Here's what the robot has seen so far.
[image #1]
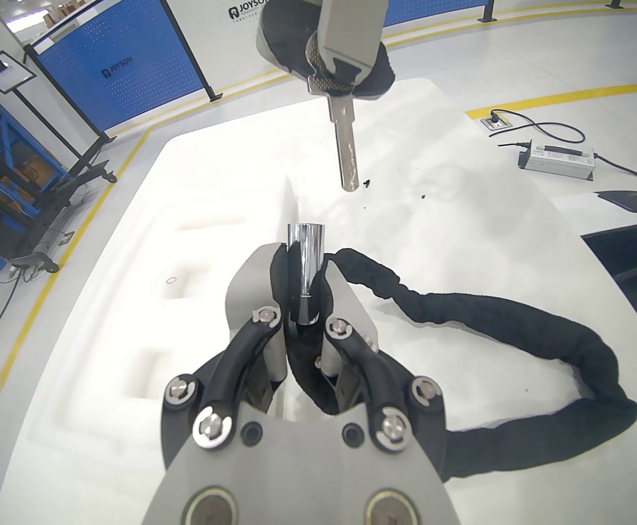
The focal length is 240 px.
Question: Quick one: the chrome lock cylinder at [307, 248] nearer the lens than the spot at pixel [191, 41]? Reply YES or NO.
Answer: YES.

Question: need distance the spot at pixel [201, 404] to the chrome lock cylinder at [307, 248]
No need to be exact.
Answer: About 7 cm, straight-line.

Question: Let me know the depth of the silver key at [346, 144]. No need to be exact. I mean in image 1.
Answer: Estimated at 9 cm.

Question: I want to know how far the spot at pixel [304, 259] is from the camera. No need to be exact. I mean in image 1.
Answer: Approximately 11 cm.

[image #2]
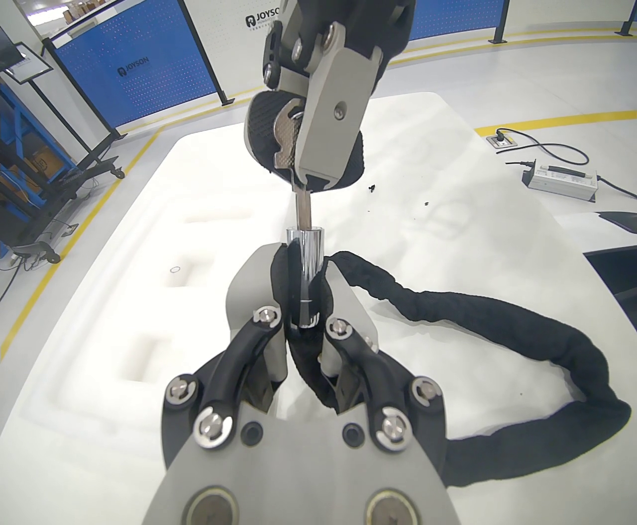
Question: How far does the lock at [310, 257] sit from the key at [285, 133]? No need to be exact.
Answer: About 6 cm.

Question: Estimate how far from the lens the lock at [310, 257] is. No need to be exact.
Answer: 11 cm or so.

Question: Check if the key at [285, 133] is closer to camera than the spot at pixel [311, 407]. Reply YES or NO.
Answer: YES.

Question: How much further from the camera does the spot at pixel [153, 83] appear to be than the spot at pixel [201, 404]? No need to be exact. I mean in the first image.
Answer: 242 cm, approximately.

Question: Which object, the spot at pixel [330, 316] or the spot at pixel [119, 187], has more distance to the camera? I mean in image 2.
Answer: Farther: the spot at pixel [119, 187]

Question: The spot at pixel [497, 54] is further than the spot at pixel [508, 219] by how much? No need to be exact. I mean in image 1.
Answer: Close to 142 cm.

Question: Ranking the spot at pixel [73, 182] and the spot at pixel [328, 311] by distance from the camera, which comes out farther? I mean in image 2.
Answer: The more distant is the spot at pixel [73, 182].

